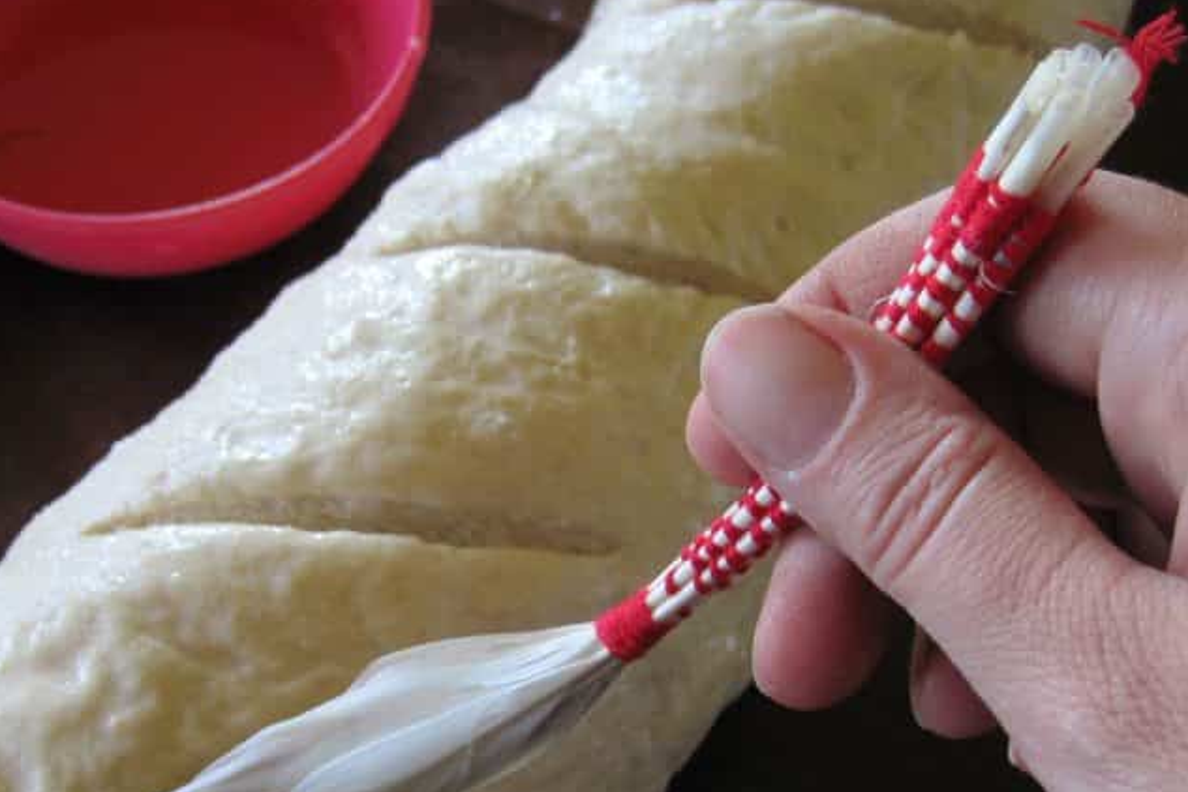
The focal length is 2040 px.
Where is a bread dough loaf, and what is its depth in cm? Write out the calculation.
Position in the image: (712, 141)
Edge pixels: (359, 233), (1029, 72)
Apparent size = sqrt((1029 - 359)**2 + (233 - 72)**2) = 689 px
Physical size ~ 11.5 cm
Depth = focal length * physical size / apparent size = 2040 * 11.5 / 689 = 34.0 cm
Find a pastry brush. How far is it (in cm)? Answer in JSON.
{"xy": [569, 672], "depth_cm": 27.4}
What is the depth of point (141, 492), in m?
0.309
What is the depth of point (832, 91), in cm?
34.5
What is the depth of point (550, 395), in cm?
31.2
